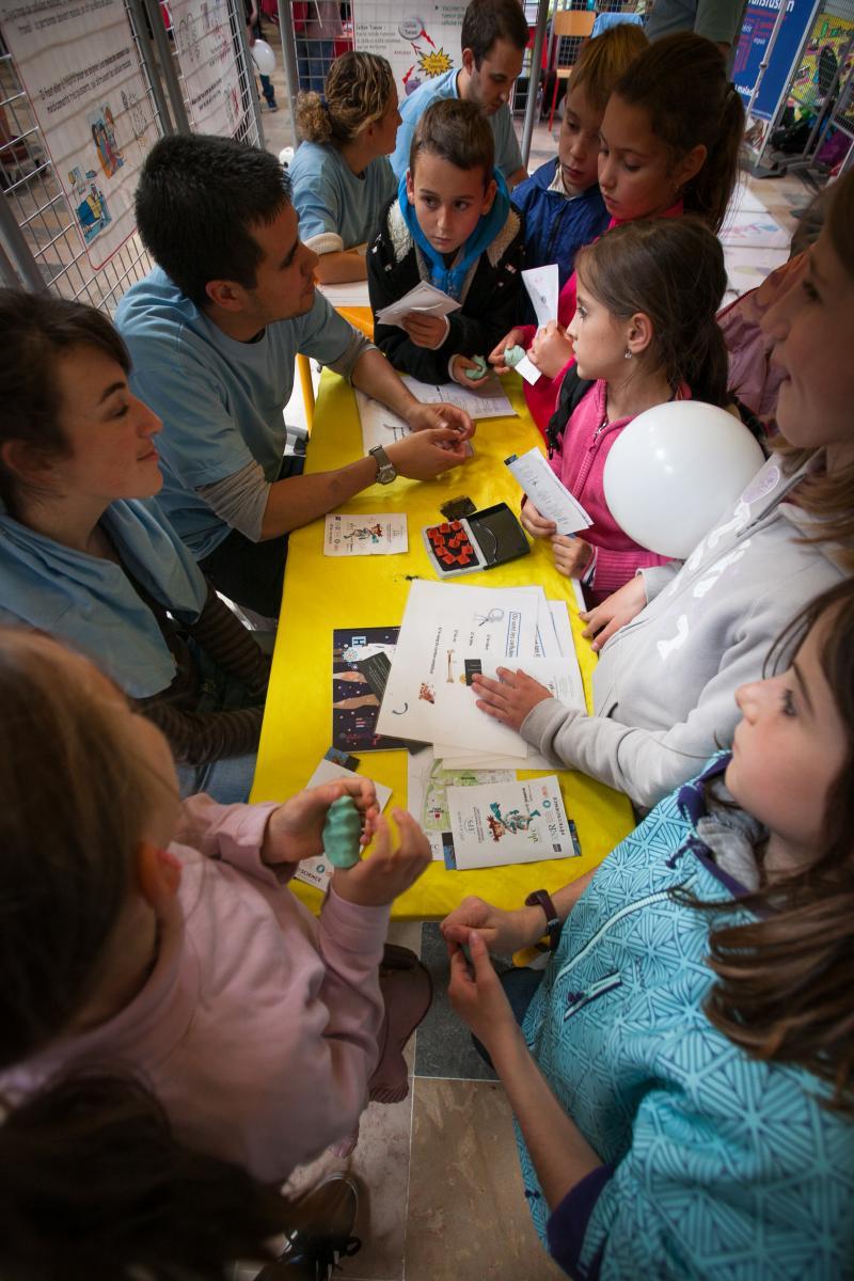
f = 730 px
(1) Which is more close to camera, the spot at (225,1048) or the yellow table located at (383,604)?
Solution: The spot at (225,1048)
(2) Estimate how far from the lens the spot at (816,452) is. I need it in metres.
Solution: 0.889 m
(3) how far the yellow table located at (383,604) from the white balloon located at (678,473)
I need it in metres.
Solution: 0.491 m
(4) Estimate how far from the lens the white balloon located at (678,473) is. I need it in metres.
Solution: 1.060 m
